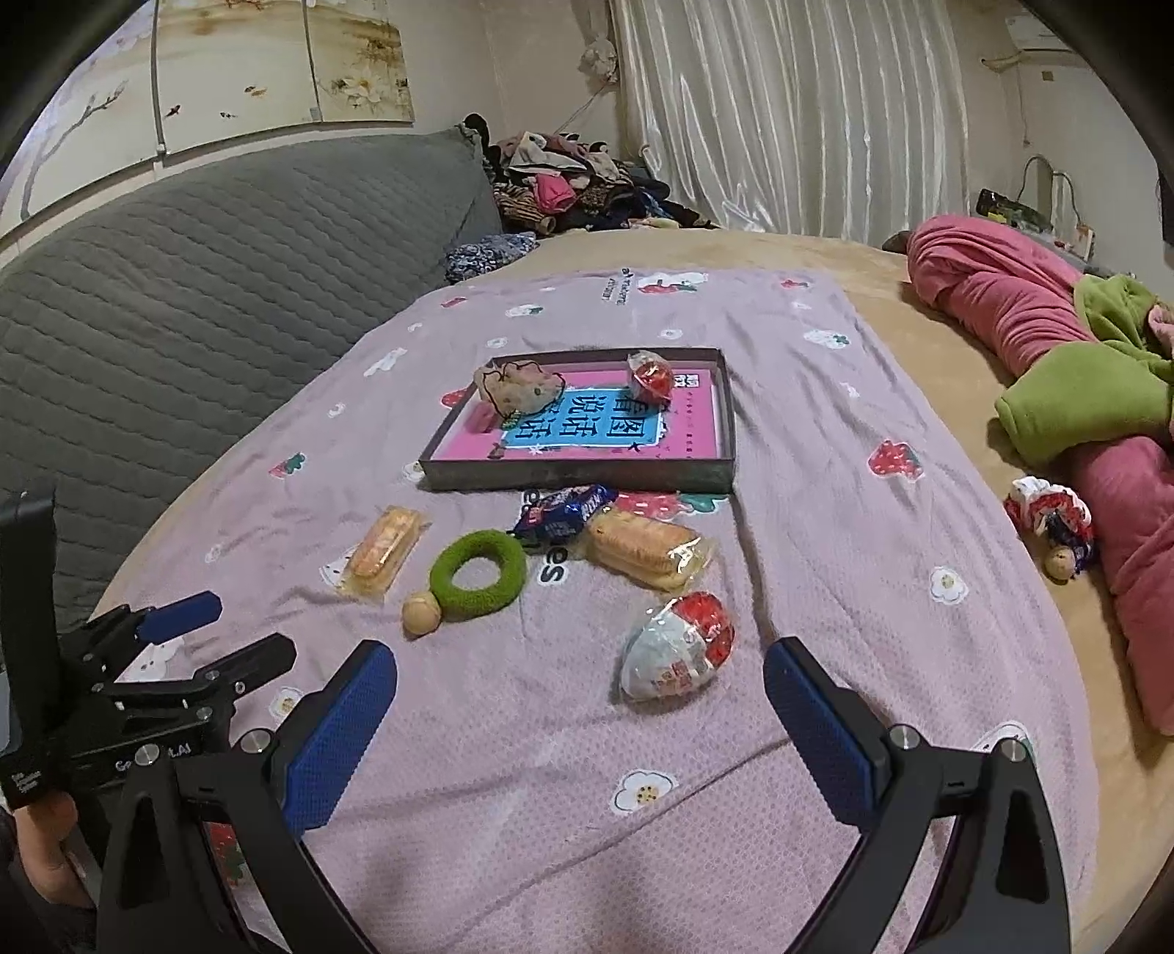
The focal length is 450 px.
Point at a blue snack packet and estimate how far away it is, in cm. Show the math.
Pixel: (560, 514)
Edges: (517, 538), (615, 491)
Size in pixels = √((615 − 517)² + (538 − 491)²) = 109 px
Actual size ≈ 8.8 cm
Distance = focal length × actual size ÷ size in pixels = 450 × 8.8 ÷ 109 = 36.3 cm
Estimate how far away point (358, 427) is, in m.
0.553
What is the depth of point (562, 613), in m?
0.298
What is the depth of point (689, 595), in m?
0.239
